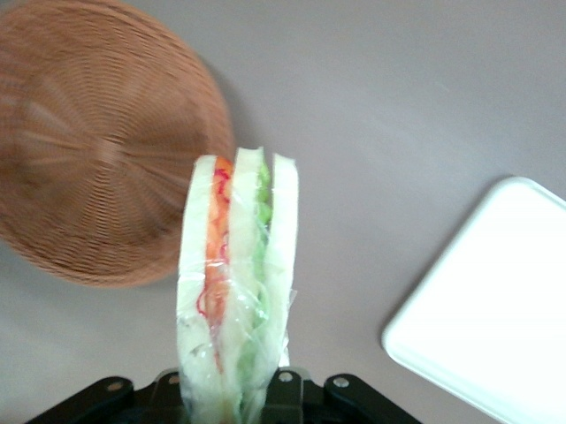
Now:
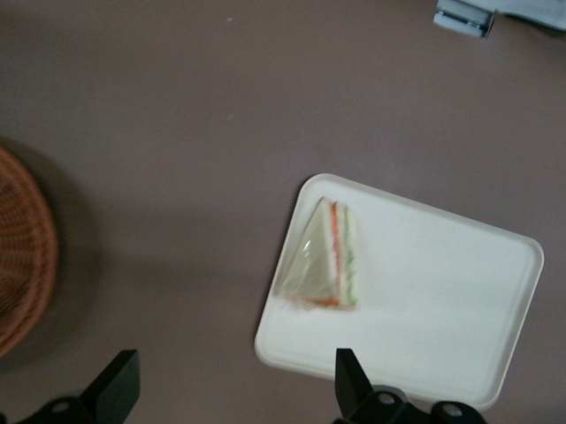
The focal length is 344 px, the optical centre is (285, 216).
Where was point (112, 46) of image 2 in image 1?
out of view
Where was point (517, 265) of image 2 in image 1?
out of view
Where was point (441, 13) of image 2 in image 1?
out of view
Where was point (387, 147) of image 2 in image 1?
out of view
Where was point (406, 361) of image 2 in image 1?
[540, 399]
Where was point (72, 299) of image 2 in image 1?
hidden
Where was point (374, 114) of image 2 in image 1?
out of view
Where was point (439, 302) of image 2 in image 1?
out of view
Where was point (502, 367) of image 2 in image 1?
out of view
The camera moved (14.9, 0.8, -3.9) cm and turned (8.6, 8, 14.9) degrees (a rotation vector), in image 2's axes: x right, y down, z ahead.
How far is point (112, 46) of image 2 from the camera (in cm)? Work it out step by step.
In image 1: out of view, so can't triangulate
Estimated depth ~ 42.0 cm
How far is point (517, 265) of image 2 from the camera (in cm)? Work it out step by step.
In image 1: out of view, so can't triangulate
Estimated depth ~ 50.4 cm
